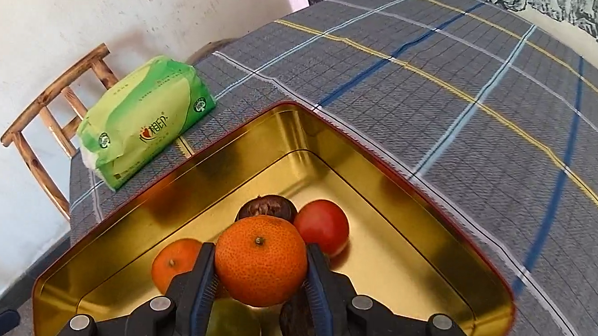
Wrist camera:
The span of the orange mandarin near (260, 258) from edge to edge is four centimetres.
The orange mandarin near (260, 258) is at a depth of ten centimetres.
